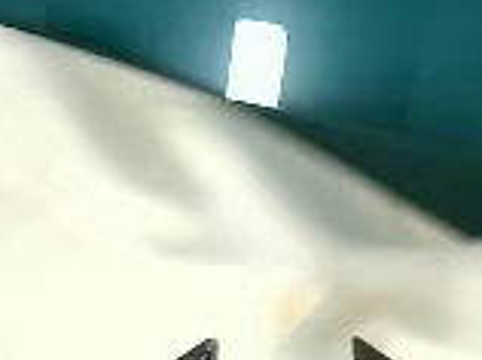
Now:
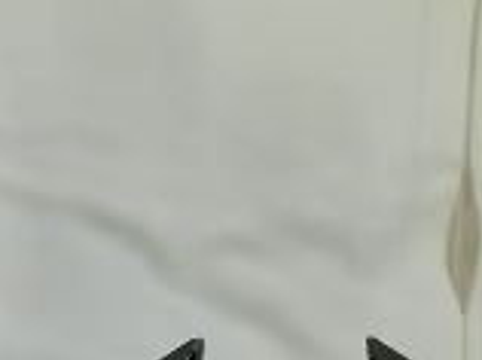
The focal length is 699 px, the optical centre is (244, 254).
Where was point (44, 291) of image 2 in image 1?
out of view
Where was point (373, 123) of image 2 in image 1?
out of view
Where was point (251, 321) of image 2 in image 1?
out of view
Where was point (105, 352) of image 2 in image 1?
out of view
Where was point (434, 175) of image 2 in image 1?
out of view
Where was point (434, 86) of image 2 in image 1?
out of view
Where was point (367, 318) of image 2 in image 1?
out of view
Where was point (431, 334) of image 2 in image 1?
out of view
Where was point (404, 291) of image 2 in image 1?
out of view
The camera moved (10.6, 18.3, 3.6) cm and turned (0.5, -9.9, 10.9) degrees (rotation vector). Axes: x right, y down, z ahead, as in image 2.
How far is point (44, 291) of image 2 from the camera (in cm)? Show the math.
Match in image 1: out of view, so can't triangulate
Depth by eye ≈ 38.6 cm
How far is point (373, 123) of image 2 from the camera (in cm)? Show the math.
Match in image 1: out of view, so can't triangulate
Depth by eye ≈ 28.0 cm
